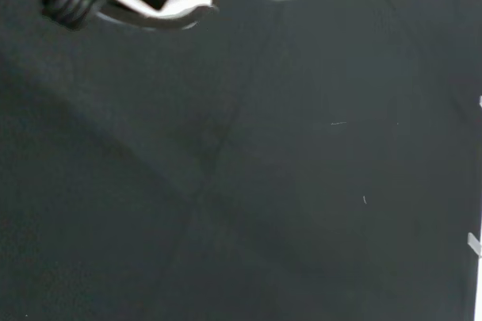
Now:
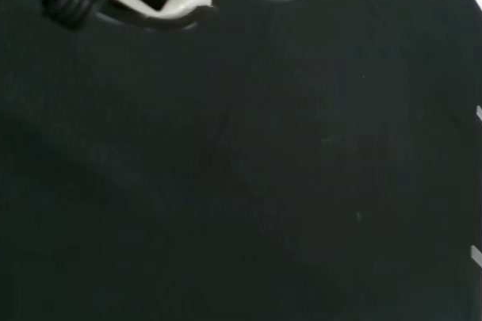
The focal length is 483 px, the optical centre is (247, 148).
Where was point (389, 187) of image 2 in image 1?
[393, 173]
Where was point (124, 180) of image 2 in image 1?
[144, 155]
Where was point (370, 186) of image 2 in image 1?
[375, 171]
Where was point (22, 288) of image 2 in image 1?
[48, 256]
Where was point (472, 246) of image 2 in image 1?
[470, 234]
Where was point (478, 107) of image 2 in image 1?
[481, 97]
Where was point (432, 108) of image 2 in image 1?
[437, 97]
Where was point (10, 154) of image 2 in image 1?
[38, 125]
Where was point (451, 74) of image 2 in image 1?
[457, 63]
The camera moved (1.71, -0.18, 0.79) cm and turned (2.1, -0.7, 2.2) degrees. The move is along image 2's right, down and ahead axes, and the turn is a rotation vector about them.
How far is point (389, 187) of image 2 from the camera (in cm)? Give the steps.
Match in image 1: (393, 173)
Lens distortion: small
Without the rotation = (393, 173) rotated by (-2.1, 0.7, -2.2) degrees = (401, 185)
Shift in x = 401 - 389 = 12 px
Pixels from centre = 401 - 247 = 154 px
Depth = (focal length * move right - pixels from centre * move ahead) / shift = (483 * 1.71 - 154 * 0.79) / 12 = (825.93 - 121.66) / 12 = 704.27 / 12 = 58.7 cm
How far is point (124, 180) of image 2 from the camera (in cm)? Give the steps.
Match in image 1: (144, 155)
Lens distortion: small
Without the rotation = (144, 155) rotated by (-2.1, 0.7, -2.2) degrees = (151, 177)
Shift in x = 151 - 124 = 27 px
Pixels from centre = 151 - 247 = -96 px
Depth = (focal length * move right - pixels from centre * move ahead) / shift = (483 * 1.71 - (-96) * 0.79) / 27 = (825.93 - (-75.84)) / 27 = 901.77 / 27 = 33.4 cm
